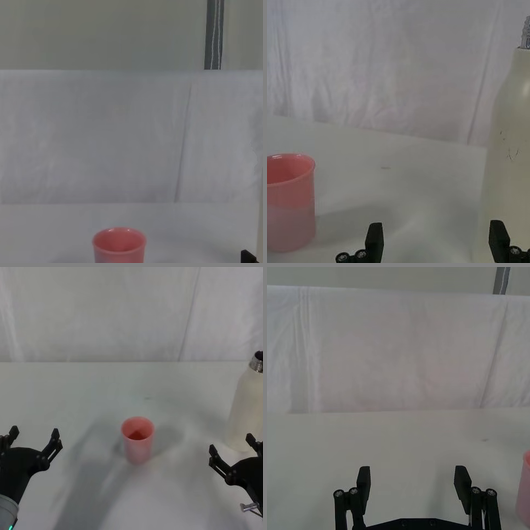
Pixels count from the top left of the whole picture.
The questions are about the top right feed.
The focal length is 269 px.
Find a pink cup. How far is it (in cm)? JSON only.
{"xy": [278, 200], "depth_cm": 24.1}
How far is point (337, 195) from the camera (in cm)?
37.2
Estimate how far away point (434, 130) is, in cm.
65.0
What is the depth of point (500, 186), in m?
0.207
